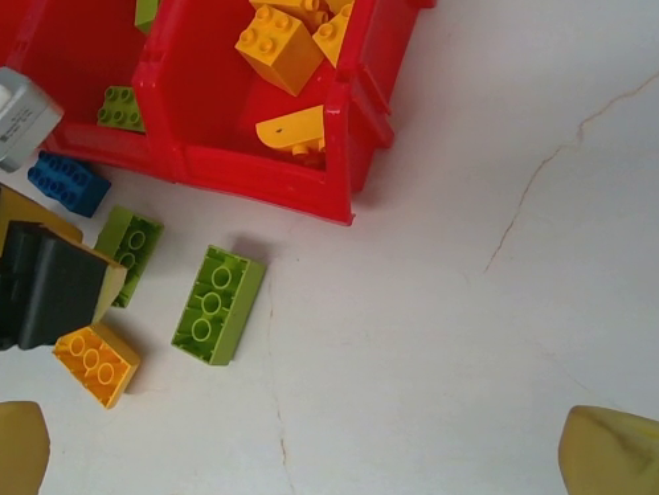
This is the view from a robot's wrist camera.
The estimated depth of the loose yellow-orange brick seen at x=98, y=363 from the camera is 12.6 inches.
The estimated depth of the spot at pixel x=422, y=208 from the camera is 11.3 inches.
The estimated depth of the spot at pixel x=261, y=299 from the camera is 12.2 inches.
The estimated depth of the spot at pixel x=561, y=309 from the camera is 9.9 inches.
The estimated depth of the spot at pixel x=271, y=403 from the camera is 11.6 inches.
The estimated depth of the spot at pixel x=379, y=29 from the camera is 10.4 inches.
